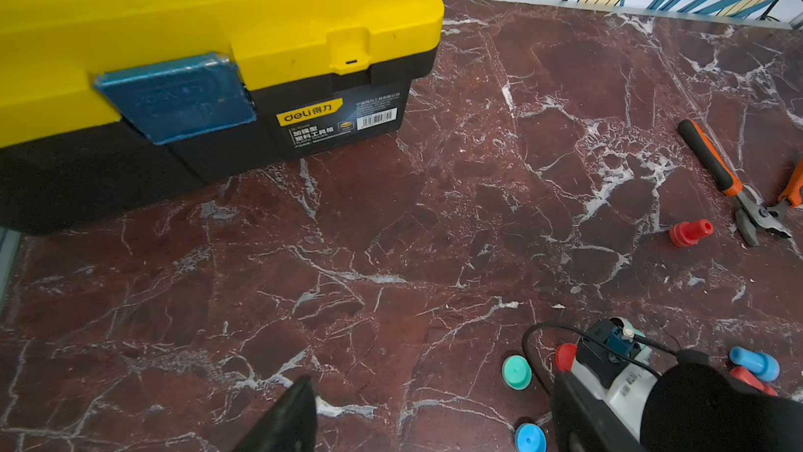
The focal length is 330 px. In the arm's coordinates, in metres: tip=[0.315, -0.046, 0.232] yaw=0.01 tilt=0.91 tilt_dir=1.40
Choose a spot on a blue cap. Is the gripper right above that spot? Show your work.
Blue cap: at (529, 436)
Going straight down, the gripper lands at: (378, 368)
Offset right in the picture ≈ 0.135 m
Offset up in the picture ≈ -0.050 m
Picture right, in the arm's axes = (cos(yaw), sin(yaw)) = (cos(0.01), sin(0.01)) = (1.000, 0.010)
Picture up, in the arm's axes = (-sin(yaw), cos(yaw)) = (-0.010, 1.000)
Move = offset right × picture right + offset up × picture up = 0.135 × (1.000, 0.010) + (-0.050) × (-0.010, 1.000) = (0.136, -0.049) m
New position = tip + move = (0.315, -0.046) + (0.136, -0.049) = (0.451, -0.095) m
Distance to move = √(0.136² + (-0.049)²) = 0.145 m
Lined up (within 0.02 m)? 0.145 ≥ 0.02, so no
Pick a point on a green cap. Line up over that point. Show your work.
Green cap: at (515, 370)
Going straight down, the gripper lands at: (378, 368)
Offset right in the picture ≈ 0.127 m
Offset up in the picture ≈ -0.001 m
Picture right, in the arm's axes = (cos(yaw), sin(yaw)) = (cos(0.01), sin(0.01)) = (1.000, 0.010)
Picture up, in the arm's axes = (-sin(yaw), cos(yaw)) = (-0.010, 1.000)
Move = offset right × picture right + offset up × picture up = 0.127 × (1.000, 0.010) + (-0.001) × (-0.010, 1.000) = (0.127, 0.000) m
New position = tip + move = (0.315, -0.046) + (0.127, 0.000) = (0.442, -0.046) m
Distance to move = √(0.127² + 0.000²) = 0.127 m
Lined up before moving (within 0.02 m)? 0.127 ≥ 0.02, so no
